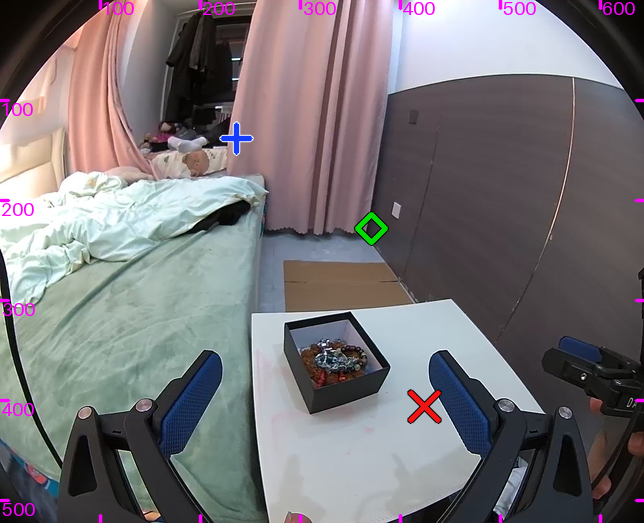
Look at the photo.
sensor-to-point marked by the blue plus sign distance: 1.378 m.
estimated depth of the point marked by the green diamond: 1.858 m.
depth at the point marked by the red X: 0.296 m.
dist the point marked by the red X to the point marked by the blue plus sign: 1.711 m.
